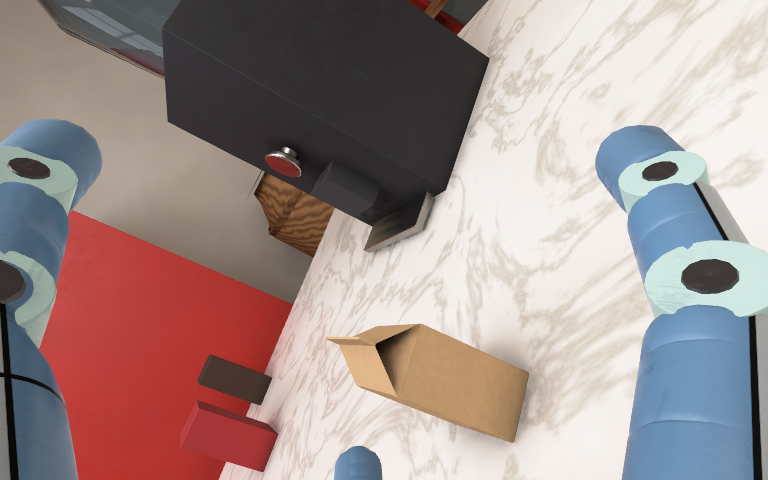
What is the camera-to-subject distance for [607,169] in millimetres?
110

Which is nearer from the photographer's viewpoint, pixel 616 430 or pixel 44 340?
pixel 616 430

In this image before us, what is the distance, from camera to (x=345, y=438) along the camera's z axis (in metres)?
0.664

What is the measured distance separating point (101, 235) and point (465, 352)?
4.810ft

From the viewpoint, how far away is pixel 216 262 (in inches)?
90.01

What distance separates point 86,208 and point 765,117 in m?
2.444

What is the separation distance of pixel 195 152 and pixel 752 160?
2432mm

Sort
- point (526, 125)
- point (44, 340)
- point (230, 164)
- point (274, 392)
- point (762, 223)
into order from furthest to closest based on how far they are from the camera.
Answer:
point (230, 164) > point (44, 340) > point (274, 392) > point (526, 125) > point (762, 223)

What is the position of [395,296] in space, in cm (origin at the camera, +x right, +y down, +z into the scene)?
(1.9, 9.4, 74.0)

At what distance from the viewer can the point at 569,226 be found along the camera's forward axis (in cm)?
43.1

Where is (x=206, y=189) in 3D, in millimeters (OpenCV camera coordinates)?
(-929, -264, 2337)

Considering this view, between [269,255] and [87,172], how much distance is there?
2367 mm

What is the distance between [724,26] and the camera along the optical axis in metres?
0.371

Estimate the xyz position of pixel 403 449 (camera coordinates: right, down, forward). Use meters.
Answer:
(0.022, 0.241, 0.513)

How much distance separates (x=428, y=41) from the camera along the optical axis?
0.799m

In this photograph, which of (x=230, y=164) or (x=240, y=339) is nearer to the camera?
(x=240, y=339)

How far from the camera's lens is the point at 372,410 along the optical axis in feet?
2.057

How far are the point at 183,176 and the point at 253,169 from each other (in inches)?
14.05

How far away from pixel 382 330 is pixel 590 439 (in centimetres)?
17.6

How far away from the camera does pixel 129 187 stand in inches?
86.23

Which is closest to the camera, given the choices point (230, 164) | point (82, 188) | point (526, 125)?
point (82, 188)

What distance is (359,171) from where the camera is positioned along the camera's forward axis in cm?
79.3

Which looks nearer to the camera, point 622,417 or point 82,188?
point 82,188
